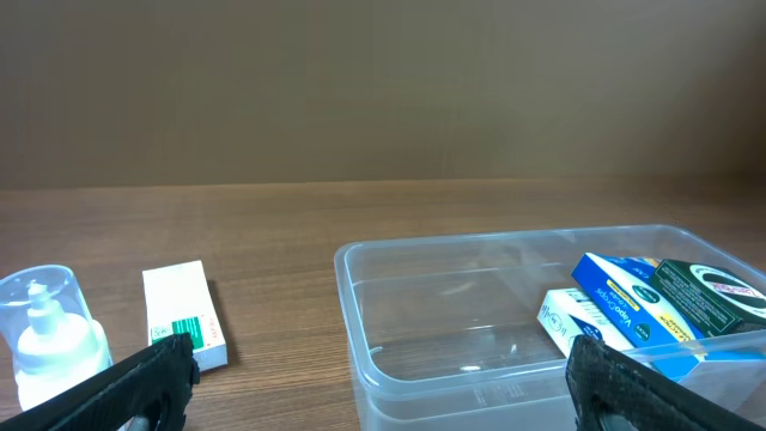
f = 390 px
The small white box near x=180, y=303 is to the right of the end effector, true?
no

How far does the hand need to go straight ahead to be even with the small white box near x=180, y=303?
18.4 cm

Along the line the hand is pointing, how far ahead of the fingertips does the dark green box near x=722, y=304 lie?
13.6 cm

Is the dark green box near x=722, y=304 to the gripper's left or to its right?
right

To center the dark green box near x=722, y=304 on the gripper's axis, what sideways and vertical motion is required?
right by 22.8 cm, then down by 9.5 cm

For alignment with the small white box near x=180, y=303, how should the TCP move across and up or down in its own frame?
left by 16.9 cm, then down by 13.3 cm

